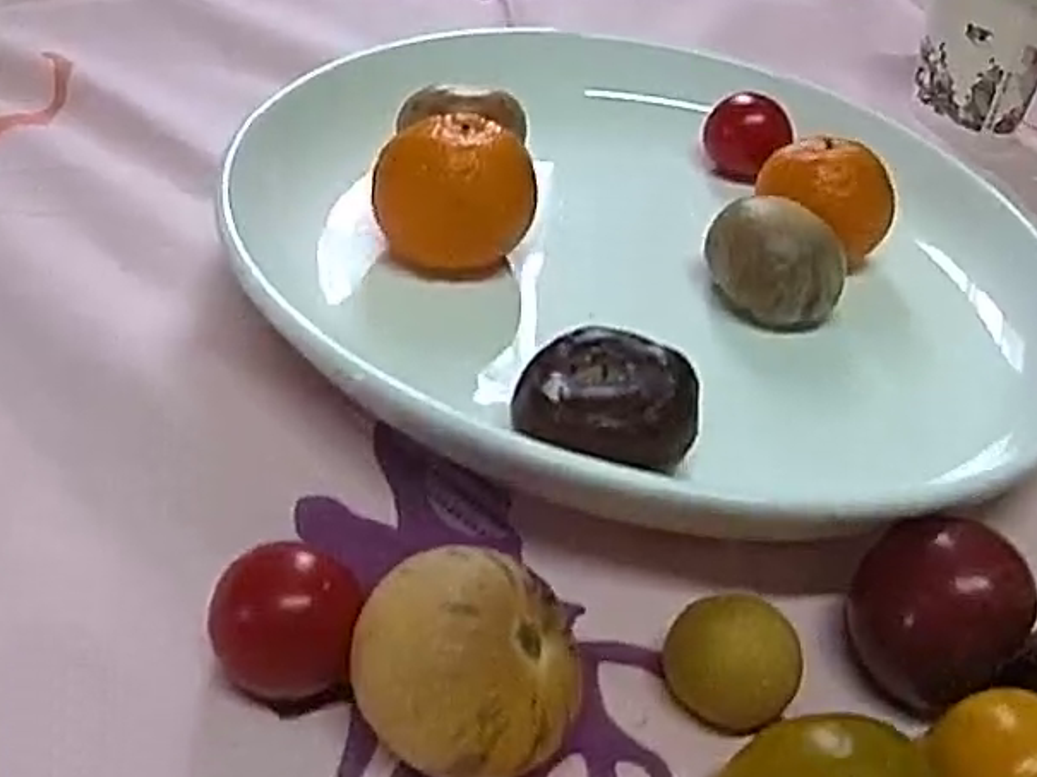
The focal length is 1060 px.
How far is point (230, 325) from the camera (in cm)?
27.5
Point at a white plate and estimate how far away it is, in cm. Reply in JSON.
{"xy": [947, 376], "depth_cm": 27.3}
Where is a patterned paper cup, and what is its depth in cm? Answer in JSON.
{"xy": [993, 21], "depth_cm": 35.5}
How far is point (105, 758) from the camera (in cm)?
18.8
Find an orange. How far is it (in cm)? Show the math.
Pixel: (451, 184)
Edge pixels: (371, 194), (537, 194)
Apparent size = 537 - 371 = 166 px
Physical size ≈ 4.6 cm
Distance from the camera = focal length × physical size / apparent size = 1060 × 4.6 / 166 = 29.4 cm
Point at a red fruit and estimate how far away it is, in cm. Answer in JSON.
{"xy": [947, 594], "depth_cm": 18.7}
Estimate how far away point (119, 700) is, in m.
0.197
